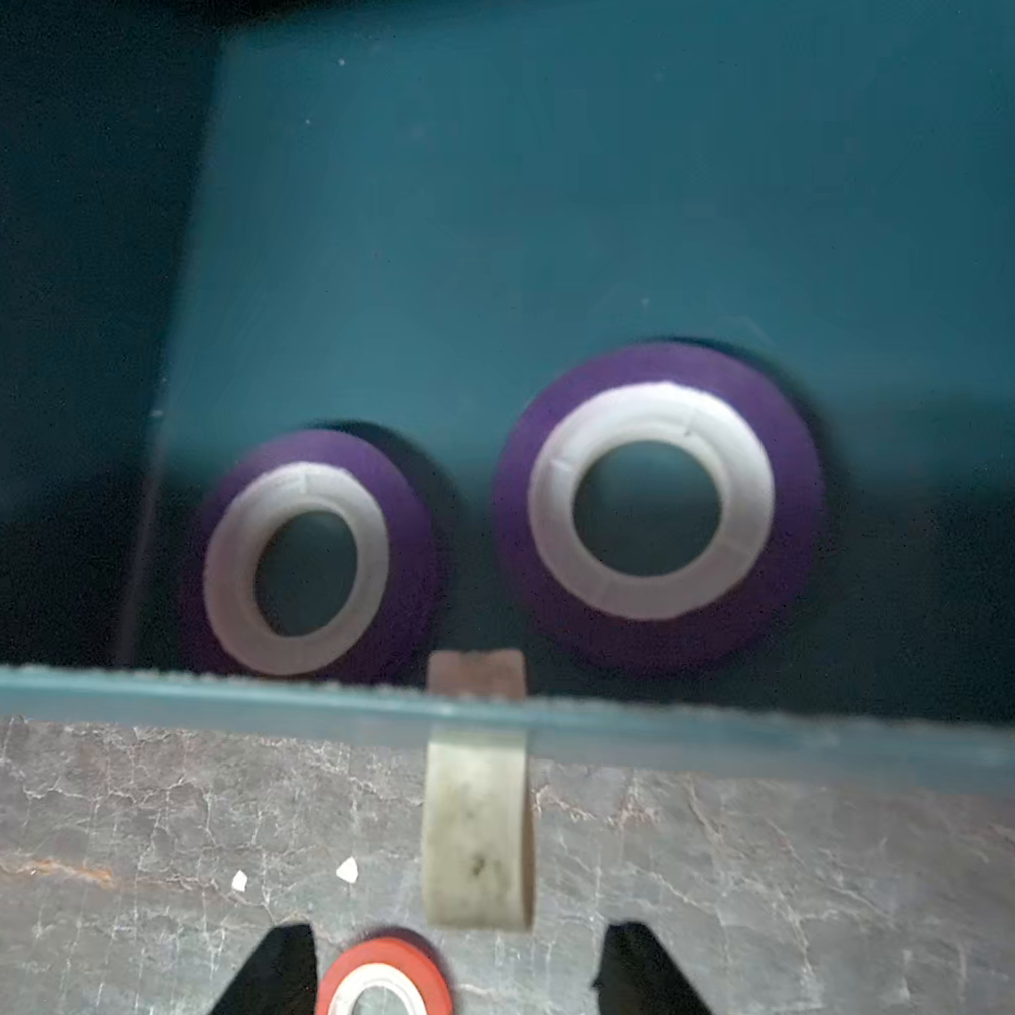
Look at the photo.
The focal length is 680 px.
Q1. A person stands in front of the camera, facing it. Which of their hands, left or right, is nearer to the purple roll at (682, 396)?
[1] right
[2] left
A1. 2

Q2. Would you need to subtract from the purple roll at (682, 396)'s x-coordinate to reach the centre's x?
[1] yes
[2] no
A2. 1

